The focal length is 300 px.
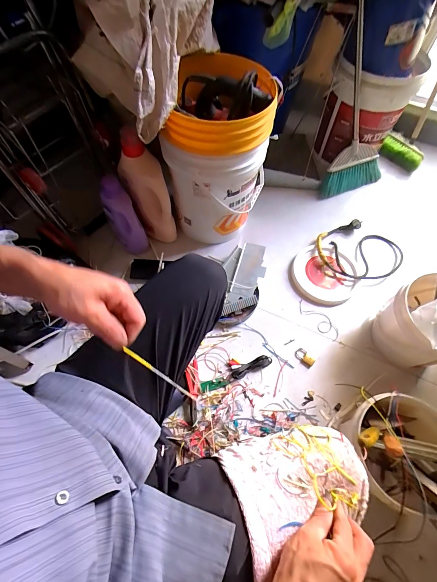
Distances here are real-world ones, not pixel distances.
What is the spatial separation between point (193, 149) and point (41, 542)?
2.412ft

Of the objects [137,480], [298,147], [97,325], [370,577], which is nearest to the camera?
[97,325]

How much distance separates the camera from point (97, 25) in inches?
21.47

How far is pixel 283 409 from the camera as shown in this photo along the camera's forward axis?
31.96 inches

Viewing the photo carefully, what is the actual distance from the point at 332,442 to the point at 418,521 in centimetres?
38.1

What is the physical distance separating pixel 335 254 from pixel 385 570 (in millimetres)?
838

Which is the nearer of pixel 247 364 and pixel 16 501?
pixel 16 501

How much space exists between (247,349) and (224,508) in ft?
1.73

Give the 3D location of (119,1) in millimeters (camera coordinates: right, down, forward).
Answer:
(-165, -484, 495)

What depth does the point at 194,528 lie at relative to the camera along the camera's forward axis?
36.1 centimetres

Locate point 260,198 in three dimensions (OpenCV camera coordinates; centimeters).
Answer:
(15.7, -34.7, 110.9)

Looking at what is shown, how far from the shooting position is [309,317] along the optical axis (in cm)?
94.9

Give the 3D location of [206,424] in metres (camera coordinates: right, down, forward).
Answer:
(-0.033, 0.352, 0.781)

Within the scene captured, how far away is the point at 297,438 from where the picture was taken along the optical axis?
482 mm

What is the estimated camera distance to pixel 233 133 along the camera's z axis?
680 mm

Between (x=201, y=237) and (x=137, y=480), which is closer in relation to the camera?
(x=137, y=480)

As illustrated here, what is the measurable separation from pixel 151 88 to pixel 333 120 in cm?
82.6

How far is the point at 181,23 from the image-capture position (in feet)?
1.90

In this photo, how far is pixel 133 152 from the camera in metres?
0.85

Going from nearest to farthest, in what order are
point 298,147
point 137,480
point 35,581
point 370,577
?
point 35,581 < point 137,480 < point 370,577 < point 298,147

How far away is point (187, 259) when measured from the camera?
54.3 cm

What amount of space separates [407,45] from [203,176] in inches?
30.21

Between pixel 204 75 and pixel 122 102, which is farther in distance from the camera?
pixel 204 75
